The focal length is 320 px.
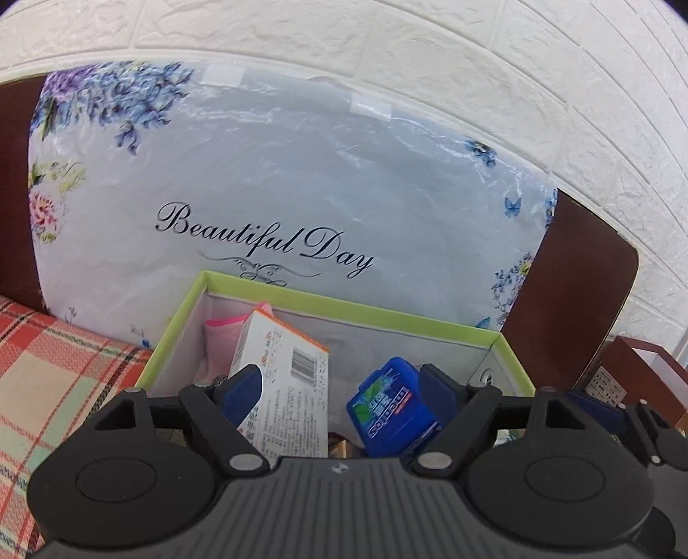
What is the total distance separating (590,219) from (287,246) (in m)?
0.299

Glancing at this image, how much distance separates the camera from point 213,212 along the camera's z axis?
0.713 ft

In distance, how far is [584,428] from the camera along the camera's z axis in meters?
0.061

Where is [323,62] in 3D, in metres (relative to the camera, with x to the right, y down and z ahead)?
(-0.012, -0.170, 0.194)

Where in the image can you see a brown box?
(637, 374)

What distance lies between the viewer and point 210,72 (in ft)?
0.563

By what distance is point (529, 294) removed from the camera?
27.9 cm

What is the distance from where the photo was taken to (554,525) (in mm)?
34

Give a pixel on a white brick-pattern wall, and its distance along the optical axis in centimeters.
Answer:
(473, 65), 19.7 centimeters

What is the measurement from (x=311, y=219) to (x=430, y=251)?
0.318 ft

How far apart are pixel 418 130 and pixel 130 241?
0.786 ft

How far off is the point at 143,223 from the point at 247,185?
0.092 metres

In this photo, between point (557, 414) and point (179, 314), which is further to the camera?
point (179, 314)

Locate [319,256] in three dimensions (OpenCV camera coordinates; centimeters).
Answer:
(-1.5, -2.6, 24.1)

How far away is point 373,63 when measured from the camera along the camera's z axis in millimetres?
197

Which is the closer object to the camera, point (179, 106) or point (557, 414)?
point (557, 414)

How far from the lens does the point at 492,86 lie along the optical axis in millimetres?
206

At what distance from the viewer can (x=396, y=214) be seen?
0.757 ft

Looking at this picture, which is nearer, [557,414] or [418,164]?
[557,414]

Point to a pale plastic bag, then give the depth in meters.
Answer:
[280,181], 0.212 meters
